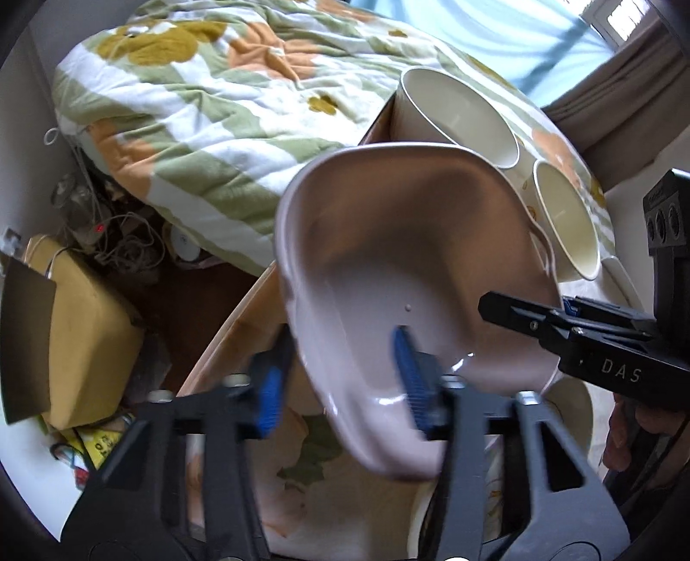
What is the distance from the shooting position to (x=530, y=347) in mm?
128

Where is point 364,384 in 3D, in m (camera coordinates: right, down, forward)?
(0.010, 0.065, 0.136)

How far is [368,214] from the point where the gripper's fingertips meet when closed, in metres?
0.07

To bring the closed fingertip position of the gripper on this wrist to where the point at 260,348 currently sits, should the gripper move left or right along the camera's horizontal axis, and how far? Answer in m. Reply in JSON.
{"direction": "left", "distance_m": 0.044}

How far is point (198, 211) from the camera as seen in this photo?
38.4 centimetres

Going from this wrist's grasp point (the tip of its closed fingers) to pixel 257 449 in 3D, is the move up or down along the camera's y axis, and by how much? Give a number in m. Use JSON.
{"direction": "down", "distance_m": 0.063}

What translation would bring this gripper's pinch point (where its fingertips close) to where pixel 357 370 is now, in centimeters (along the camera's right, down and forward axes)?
(0.7, 2.3, 0.7)

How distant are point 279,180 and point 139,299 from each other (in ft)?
2.29

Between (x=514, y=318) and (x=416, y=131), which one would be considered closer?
(x=514, y=318)

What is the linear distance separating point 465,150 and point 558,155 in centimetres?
97.7

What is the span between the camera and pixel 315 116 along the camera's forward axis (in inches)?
17.64

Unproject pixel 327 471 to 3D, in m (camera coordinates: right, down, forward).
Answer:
(-0.010, 0.116, 0.116)

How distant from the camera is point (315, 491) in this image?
4.32 inches

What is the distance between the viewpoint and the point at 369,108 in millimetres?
479

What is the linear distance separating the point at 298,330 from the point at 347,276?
7.3 centimetres

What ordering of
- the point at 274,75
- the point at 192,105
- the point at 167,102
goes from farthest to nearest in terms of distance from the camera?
1. the point at 274,75
2. the point at 192,105
3. the point at 167,102

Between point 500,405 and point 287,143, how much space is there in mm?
438

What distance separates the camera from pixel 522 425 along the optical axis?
0.05 m

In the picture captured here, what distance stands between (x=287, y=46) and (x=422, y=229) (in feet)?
2.16

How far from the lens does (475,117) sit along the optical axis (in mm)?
196

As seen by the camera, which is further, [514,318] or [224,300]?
[224,300]

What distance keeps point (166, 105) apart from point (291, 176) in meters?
0.29

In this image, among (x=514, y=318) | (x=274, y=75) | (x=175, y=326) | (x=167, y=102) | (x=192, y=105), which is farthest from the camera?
(x=175, y=326)

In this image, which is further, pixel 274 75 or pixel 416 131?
pixel 274 75

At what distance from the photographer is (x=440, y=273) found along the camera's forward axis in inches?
6.81

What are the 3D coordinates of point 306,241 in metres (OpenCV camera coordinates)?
(-0.019, -0.011, 0.127)

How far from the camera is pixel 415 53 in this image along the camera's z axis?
600 millimetres
